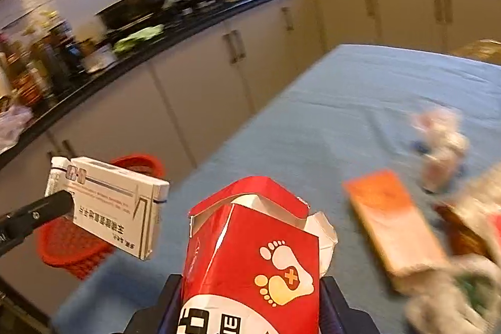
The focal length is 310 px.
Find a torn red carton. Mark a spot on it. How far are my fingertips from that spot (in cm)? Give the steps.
Where the fingertips would meet: pixel (251, 287), depth ~ 12.9 cm
Torn red carton: pixel (255, 298), depth ~ 9.7 cm
Ahead = object depth - fingertip depth = 9.7 - 12.9 = -3.2 cm
Right of the fingertips ~ 0.1 cm
Down from the fingertips ~ -0.5 cm
Total distance = sqrt(ahead**2 + right**2 + down**2) = sqrt((-3.2)**2 + 0.1**2 + (-0.5)**2) = 3.2 cm
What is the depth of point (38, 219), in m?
0.179
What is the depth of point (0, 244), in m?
0.130
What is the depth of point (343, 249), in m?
0.240
